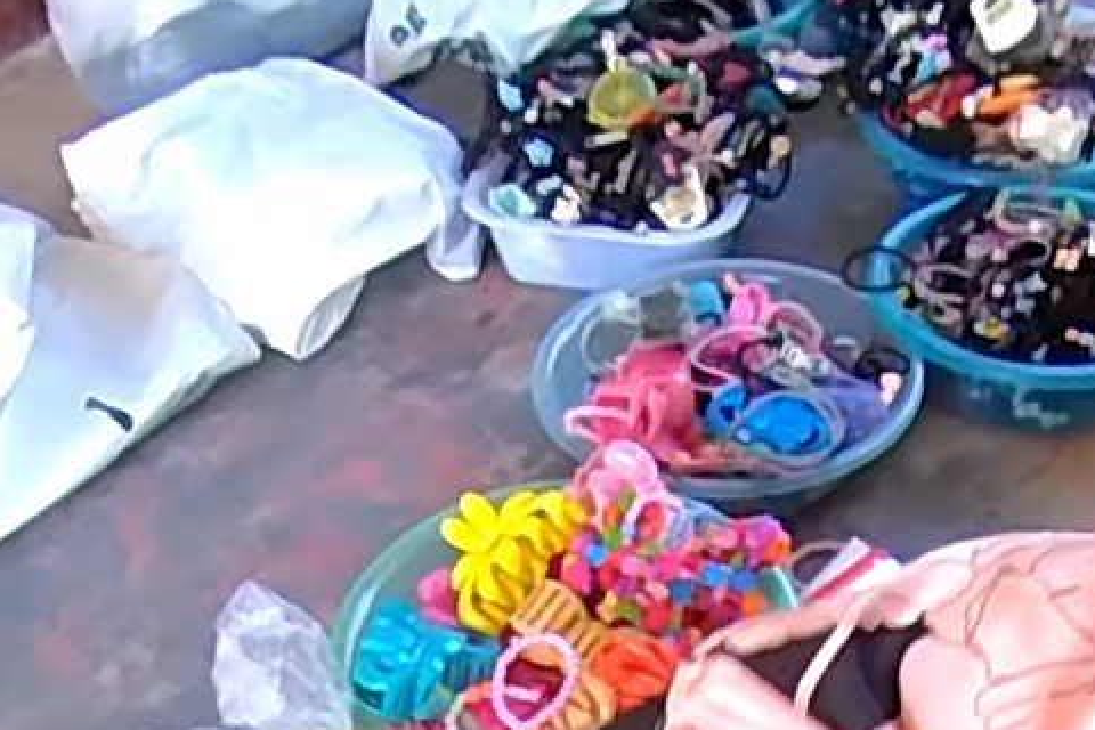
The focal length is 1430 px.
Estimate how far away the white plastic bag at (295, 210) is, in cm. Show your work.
Opposite edges: (93, 237), (387, 94)
Real size ≈ 24.5 cm
Size in the image = √((387 − 93)² + (237 − 94)²) = 327 px
Depth = focal length × real size / size in the image = 1430 × 24.5 / 327 = 107.1 cm
